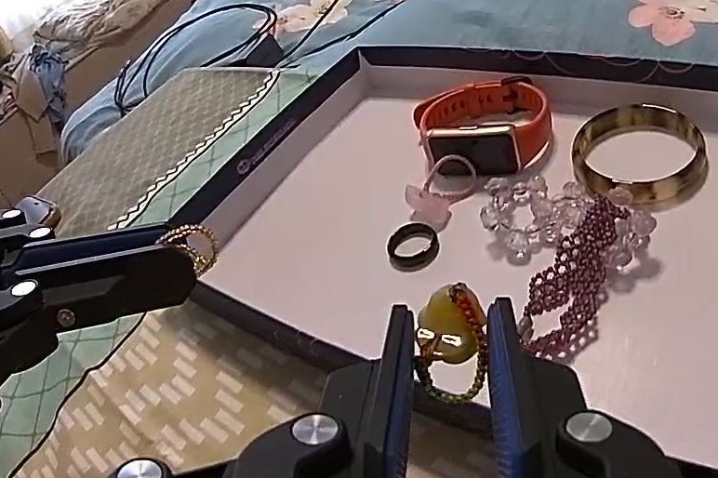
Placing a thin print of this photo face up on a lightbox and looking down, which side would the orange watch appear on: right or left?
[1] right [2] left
1
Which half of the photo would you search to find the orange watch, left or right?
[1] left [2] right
2
